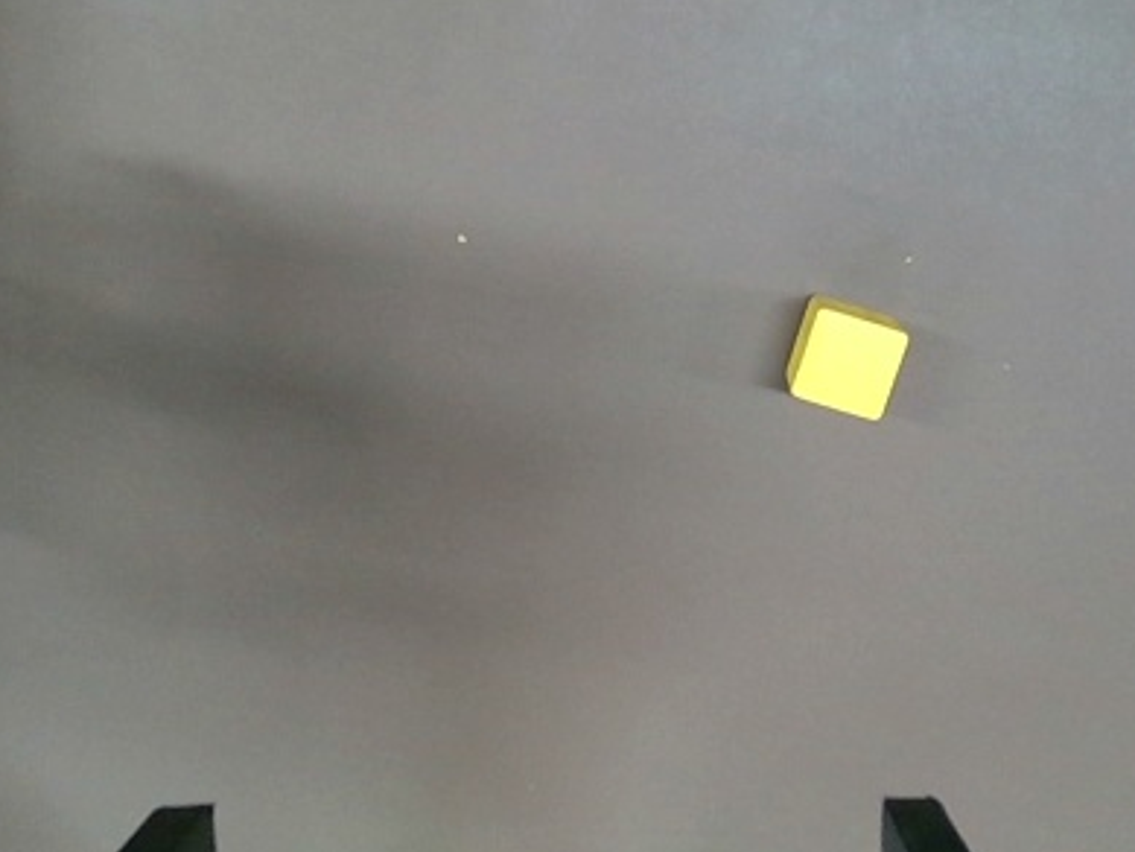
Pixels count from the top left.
- What does the yellow block measure across? Reply in plain English.
- The width across the yellow block works out to 2.1 in.
